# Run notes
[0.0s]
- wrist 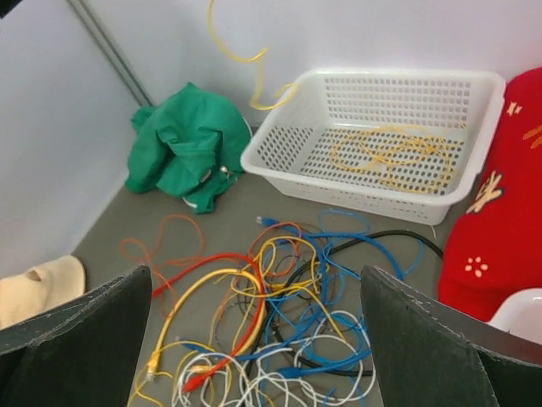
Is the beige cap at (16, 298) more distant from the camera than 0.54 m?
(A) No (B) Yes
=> (B)
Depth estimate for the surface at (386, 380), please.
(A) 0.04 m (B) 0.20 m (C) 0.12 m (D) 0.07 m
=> (C)
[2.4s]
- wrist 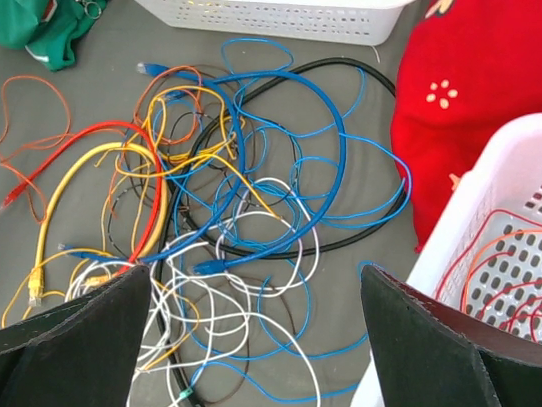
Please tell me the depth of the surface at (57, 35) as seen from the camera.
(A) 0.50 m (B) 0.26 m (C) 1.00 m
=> (A)
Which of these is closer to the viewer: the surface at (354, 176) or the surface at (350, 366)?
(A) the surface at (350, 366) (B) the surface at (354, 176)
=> (A)
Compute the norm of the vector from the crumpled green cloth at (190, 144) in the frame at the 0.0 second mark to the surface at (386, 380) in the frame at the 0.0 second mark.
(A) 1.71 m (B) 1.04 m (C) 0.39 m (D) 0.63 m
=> (D)
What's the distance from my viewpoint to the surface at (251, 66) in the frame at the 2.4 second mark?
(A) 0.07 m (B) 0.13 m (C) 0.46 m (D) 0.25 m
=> (C)
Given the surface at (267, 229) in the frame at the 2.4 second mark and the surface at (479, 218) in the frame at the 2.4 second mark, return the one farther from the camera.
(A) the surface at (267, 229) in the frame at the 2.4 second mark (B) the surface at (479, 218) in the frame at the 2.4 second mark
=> (A)
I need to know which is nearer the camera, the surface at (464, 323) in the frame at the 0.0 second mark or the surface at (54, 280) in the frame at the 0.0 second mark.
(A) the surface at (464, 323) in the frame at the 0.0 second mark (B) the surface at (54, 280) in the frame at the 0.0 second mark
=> (A)
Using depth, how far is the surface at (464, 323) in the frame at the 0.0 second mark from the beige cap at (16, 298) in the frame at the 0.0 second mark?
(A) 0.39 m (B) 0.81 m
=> (B)
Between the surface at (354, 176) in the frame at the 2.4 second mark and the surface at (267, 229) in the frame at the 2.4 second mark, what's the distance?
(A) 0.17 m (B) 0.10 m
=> (B)
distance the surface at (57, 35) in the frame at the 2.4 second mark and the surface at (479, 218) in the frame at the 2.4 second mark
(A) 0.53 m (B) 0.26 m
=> (A)
